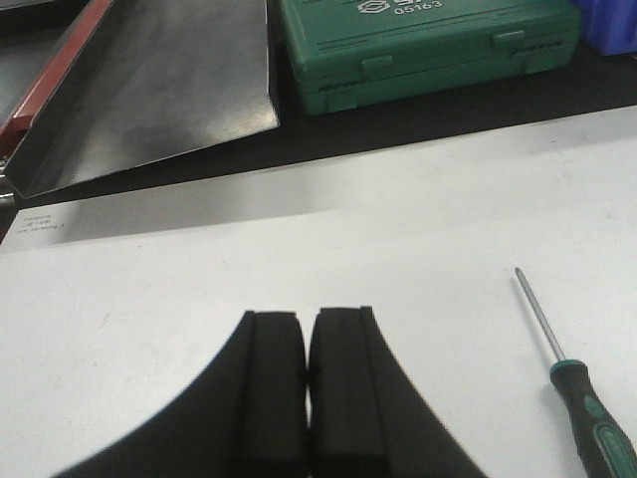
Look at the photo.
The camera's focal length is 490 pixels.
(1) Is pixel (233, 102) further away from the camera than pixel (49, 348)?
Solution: Yes.
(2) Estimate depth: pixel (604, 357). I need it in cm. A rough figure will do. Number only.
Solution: 37
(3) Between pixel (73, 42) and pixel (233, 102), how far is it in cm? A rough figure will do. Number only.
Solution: 52
